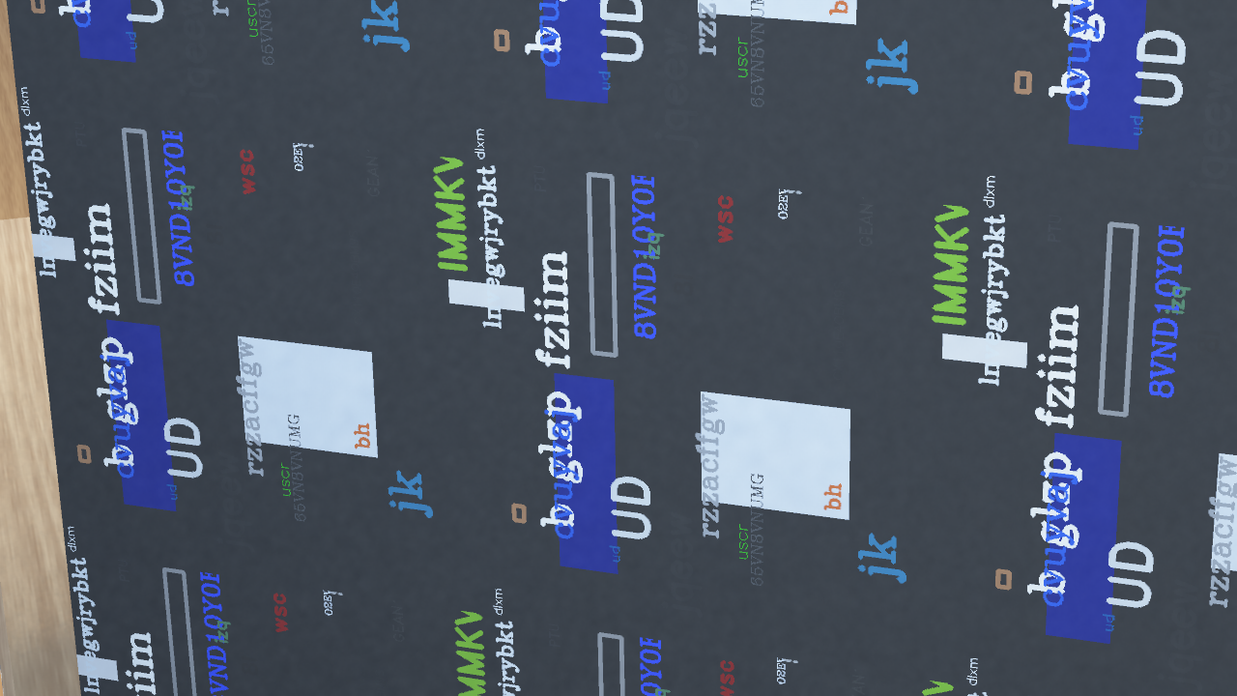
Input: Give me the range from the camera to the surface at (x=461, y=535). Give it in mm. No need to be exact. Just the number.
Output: 335
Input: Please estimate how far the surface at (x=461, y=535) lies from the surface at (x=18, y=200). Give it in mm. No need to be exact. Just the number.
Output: 2710
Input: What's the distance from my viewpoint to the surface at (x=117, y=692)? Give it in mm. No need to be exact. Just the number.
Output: 362
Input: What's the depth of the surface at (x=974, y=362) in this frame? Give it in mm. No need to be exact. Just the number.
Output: 304
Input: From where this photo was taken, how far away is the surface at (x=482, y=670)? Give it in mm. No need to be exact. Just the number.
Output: 341
